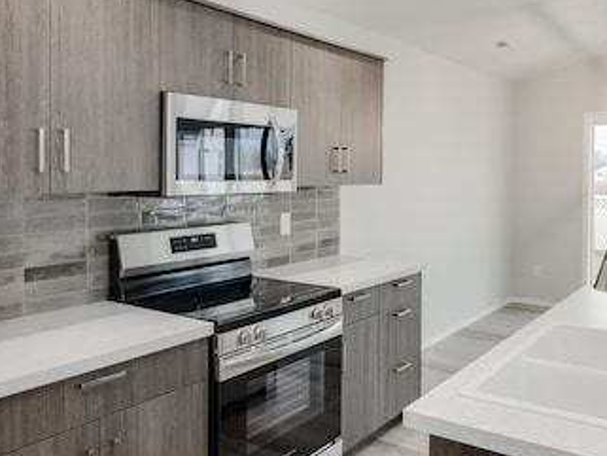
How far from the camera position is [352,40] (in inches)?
144

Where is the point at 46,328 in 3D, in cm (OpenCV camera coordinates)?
(-84, 33, 213)

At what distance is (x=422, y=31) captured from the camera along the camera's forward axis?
3921 millimetres

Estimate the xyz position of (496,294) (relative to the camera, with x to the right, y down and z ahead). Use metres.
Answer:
(2.03, 0.69, 5.92)

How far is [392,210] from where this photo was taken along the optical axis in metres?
4.16

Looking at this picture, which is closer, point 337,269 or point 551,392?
point 551,392

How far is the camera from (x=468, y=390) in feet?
4.65

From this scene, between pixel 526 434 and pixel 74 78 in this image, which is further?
pixel 74 78

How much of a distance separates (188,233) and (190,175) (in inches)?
14.9

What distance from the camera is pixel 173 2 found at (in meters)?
2.32

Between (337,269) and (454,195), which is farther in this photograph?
(454,195)

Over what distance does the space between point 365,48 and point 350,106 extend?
2.43ft

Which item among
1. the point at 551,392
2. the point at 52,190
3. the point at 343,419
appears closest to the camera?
the point at 551,392

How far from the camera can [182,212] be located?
2.75 meters

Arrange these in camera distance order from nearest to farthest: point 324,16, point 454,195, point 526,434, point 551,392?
point 526,434 < point 551,392 < point 324,16 < point 454,195

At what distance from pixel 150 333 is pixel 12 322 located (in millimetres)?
531

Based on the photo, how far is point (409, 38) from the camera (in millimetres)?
4081

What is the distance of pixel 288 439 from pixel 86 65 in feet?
5.38

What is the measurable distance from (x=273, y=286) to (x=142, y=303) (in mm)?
579

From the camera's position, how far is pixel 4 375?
169 cm

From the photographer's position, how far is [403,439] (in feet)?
10.7

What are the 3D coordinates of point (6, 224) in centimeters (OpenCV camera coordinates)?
(-102, -2, 221)

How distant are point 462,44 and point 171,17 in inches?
108
